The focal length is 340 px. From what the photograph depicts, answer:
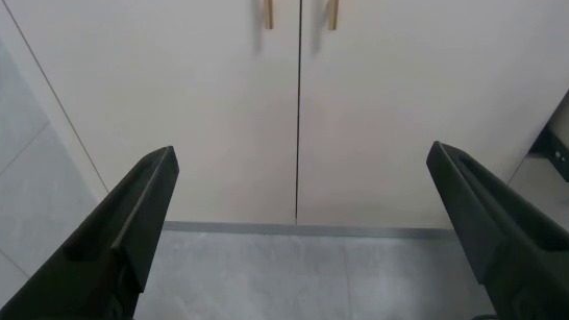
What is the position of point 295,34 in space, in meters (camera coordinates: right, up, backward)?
(0.014, 0.163, -0.447)

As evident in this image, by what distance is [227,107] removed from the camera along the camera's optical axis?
531 mm

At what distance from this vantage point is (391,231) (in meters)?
0.812

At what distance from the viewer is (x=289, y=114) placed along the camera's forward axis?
0.534m

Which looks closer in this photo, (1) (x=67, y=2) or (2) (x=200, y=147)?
(1) (x=67, y=2)

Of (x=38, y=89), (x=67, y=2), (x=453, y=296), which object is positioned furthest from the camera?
(x=453, y=296)

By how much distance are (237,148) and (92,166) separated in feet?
0.960

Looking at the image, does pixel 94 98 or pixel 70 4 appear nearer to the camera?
pixel 70 4

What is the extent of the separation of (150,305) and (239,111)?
0.480 metres

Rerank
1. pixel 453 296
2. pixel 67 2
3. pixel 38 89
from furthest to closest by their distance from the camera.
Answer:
pixel 453 296 → pixel 38 89 → pixel 67 2

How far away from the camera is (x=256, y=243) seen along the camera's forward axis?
0.830 metres

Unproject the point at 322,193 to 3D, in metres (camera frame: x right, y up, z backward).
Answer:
(0.073, -0.066, -0.656)

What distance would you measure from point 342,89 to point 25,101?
19.44 inches

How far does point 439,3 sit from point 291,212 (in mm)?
450

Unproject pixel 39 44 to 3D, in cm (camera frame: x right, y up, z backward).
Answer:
(-35.1, 16.6, -47.5)

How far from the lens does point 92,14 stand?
1.450 ft

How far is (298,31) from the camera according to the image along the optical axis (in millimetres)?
444

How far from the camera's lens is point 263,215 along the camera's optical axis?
71.4 cm

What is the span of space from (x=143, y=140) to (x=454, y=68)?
503 millimetres

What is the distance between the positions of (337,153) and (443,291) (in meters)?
0.412

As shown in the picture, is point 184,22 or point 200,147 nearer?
point 184,22

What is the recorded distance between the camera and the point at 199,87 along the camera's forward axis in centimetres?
50.8

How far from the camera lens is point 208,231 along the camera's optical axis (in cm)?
85.2
